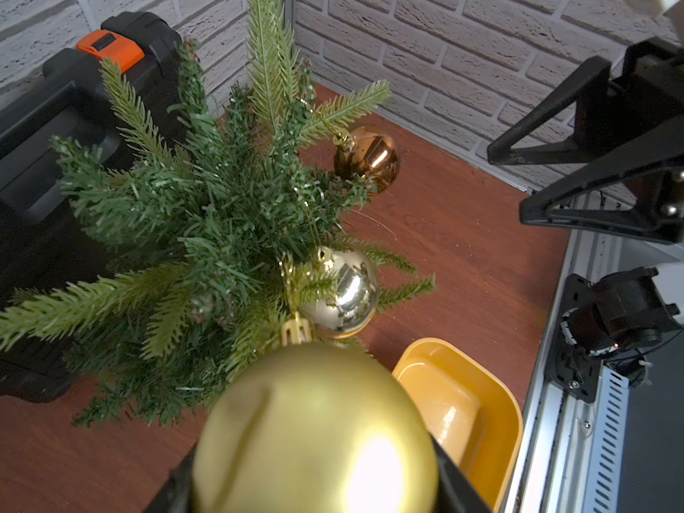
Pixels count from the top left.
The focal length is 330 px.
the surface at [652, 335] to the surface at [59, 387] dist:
724 mm.
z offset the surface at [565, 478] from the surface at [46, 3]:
98 mm.
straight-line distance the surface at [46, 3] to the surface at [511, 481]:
818 mm.
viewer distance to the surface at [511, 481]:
463 mm.
